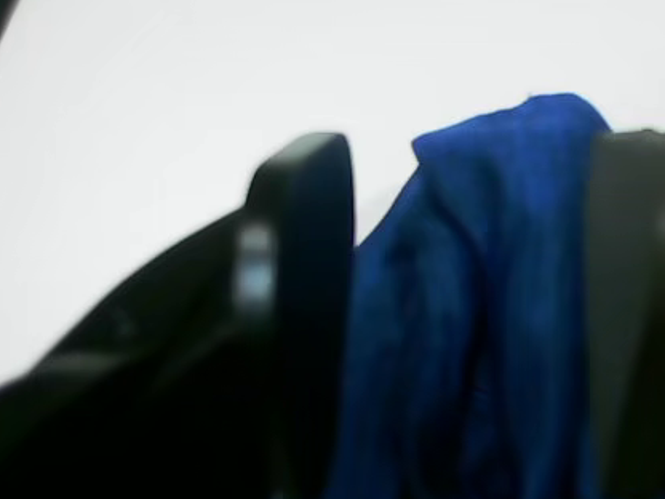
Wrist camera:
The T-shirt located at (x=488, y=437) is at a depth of 15.1 cm.
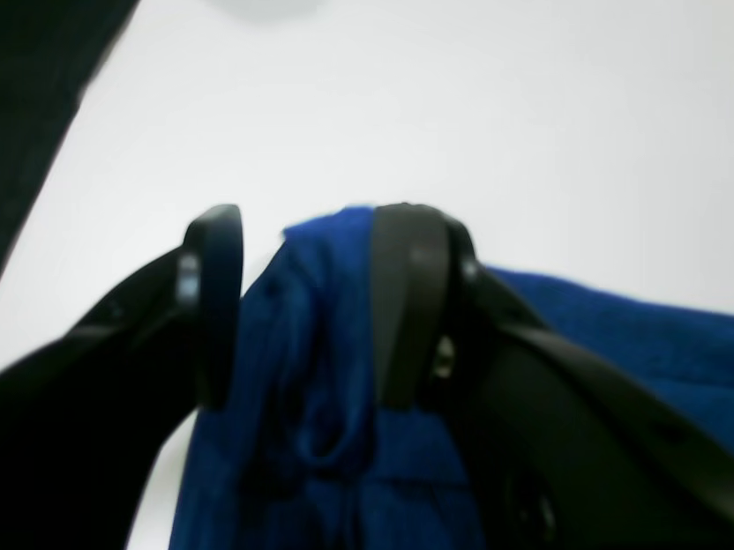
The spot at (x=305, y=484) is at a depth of 14.9 cm.
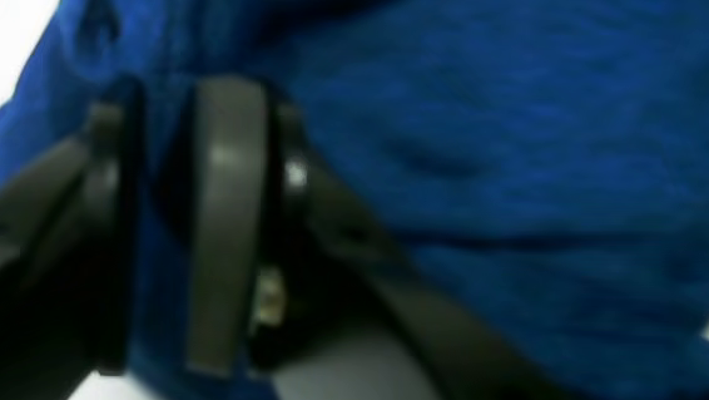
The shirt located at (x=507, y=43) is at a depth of 19.2 cm.
